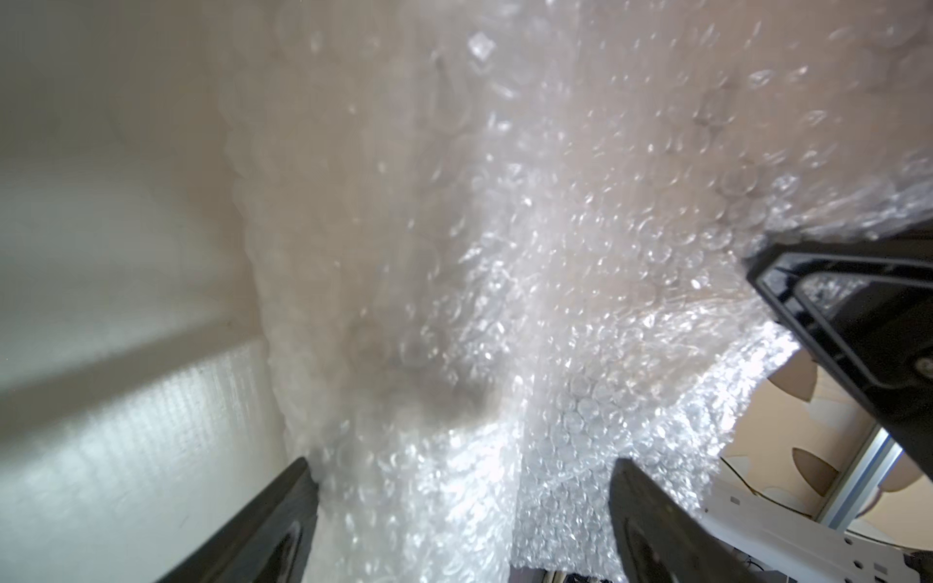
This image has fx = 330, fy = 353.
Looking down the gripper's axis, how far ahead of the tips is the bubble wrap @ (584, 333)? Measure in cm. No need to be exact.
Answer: 5
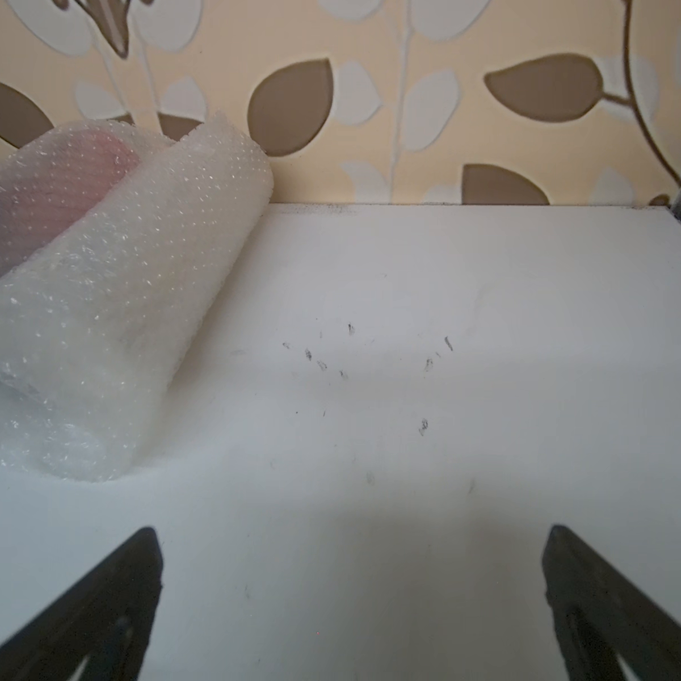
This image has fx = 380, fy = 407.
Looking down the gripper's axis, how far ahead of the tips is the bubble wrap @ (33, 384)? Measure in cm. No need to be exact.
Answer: 8
